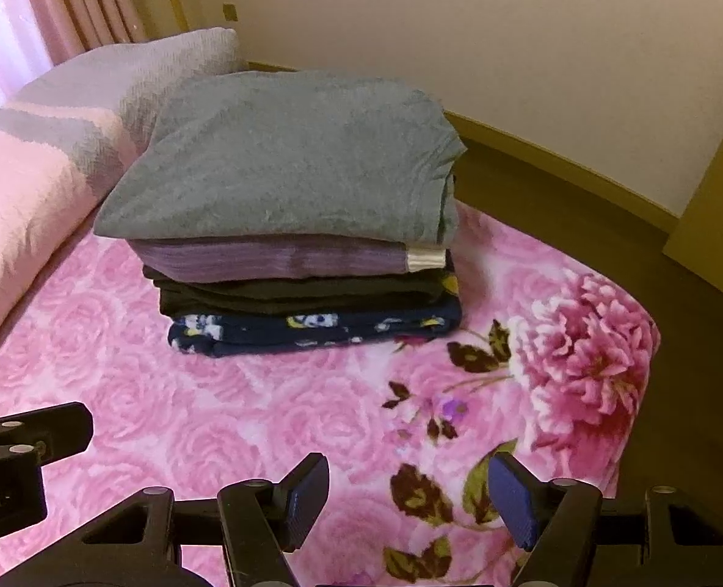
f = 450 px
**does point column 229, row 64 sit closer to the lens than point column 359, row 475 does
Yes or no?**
No

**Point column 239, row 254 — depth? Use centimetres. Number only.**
38.7

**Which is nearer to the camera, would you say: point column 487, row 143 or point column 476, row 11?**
point column 476, row 11

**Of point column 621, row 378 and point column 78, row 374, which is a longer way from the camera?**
point column 78, row 374

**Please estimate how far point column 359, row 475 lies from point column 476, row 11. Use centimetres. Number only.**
136.1

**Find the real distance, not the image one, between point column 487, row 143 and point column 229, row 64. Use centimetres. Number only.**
103.2

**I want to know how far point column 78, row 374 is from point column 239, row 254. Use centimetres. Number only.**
32.7

